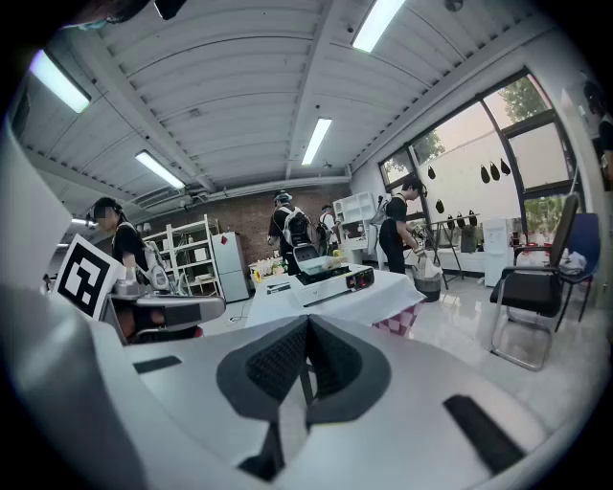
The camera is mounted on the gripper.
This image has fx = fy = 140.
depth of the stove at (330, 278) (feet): 1.8
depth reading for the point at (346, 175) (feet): 13.0
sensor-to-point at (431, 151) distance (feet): 6.2
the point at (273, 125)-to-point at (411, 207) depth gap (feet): 2.4
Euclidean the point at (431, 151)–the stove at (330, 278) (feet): 10.3
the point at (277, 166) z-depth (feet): 10.6
